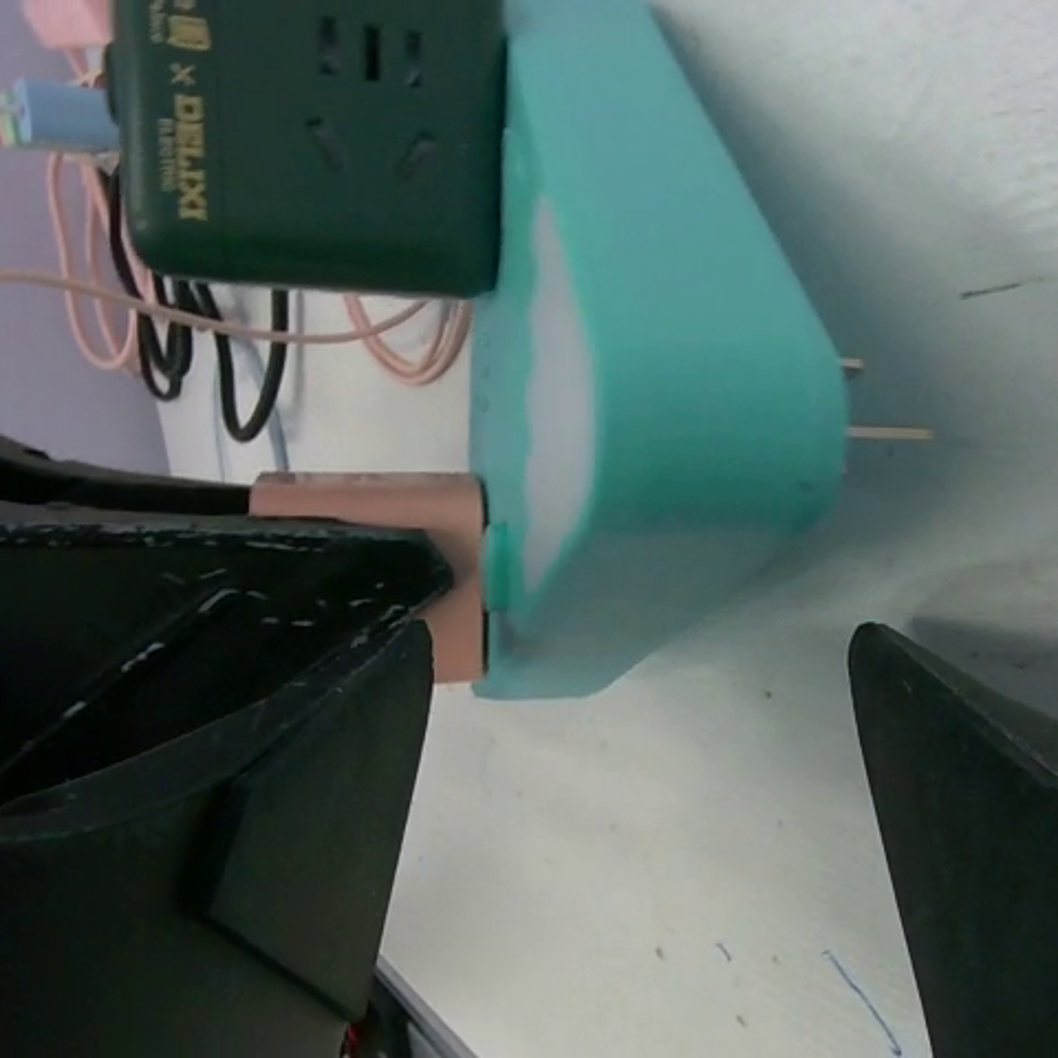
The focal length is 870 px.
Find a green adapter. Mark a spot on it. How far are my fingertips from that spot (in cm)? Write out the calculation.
Where the fingertips would meet: pixel (639, 647), depth ≈ 14.9 cm
Green adapter: pixel (314, 142), depth ≈ 13.0 cm
Forward = object depth − fingertip depth = 13.0 − 14.9 = -1.9 cm
Right of the fingertips ≈ -4.9 cm
Down from the fingertips ≈ -7.9 cm
Distance = √(forward² + right² + down²) = √((-1.9)² + (-4.9)² + (-7.9)²) = 9.5 cm
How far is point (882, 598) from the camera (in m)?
0.157
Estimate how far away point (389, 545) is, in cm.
15.2
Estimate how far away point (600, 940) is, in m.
0.266
